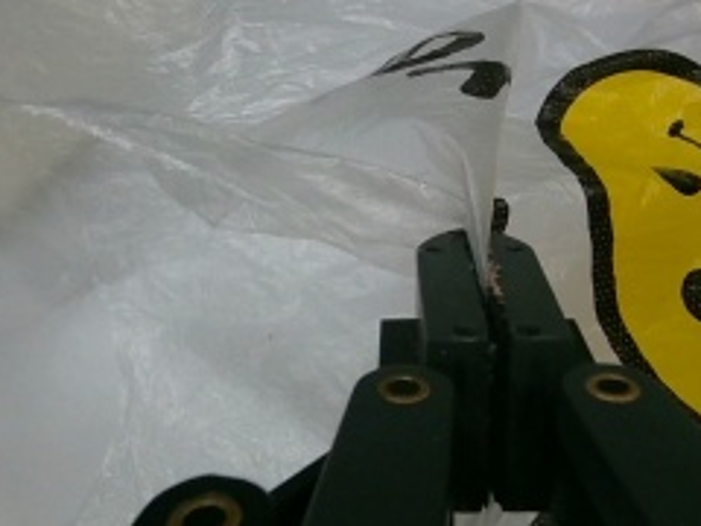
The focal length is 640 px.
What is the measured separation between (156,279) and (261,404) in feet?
0.200

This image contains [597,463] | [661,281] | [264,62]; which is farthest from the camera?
[264,62]

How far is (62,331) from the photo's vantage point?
0.228 metres

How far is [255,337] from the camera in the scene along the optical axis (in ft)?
0.662

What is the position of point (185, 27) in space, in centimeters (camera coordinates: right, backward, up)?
(-6.1, -23.8, 8.8)

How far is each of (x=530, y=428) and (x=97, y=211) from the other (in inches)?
7.70

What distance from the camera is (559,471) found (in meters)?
0.073

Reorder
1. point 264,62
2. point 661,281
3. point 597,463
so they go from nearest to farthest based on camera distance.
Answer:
point 597,463 < point 661,281 < point 264,62

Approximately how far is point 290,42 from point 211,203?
0.069 meters

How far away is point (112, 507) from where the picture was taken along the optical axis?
0.651ft

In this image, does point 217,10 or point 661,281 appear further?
point 217,10

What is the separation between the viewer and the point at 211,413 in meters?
0.195

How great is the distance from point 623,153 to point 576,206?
0.024 metres

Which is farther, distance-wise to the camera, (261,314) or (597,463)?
(261,314)

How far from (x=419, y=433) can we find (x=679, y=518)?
24 mm

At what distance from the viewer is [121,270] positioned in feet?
0.745

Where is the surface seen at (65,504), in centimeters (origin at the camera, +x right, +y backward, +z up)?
(-8.7, -20.7, -7.4)

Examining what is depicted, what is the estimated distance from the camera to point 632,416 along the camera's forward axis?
0.205 ft

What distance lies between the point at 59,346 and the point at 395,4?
6.63 inches

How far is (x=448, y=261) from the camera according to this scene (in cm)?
10.0

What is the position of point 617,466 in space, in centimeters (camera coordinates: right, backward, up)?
(2.4, -5.6, -1.8)

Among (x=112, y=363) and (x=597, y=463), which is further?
(x=112, y=363)

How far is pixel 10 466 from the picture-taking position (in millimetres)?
219
